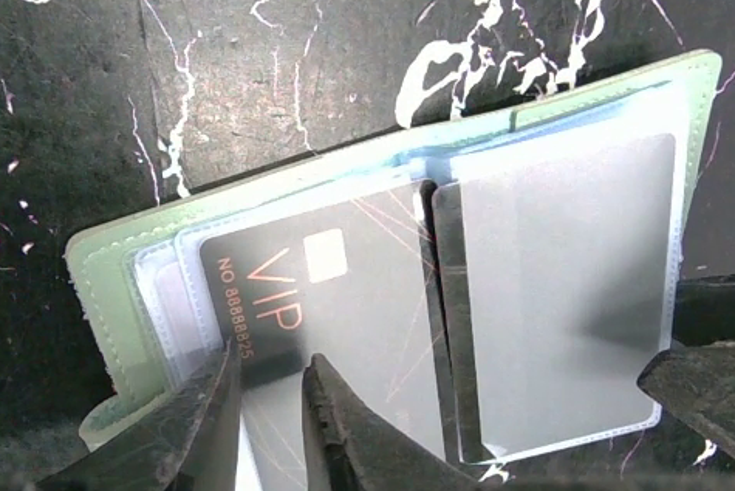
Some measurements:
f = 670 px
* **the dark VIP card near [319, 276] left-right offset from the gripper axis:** Right: 1.2 centimetres.
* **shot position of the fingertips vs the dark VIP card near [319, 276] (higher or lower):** Lower.
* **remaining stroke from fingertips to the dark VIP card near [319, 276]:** 1.4 centimetres.
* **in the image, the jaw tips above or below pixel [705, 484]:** Above.
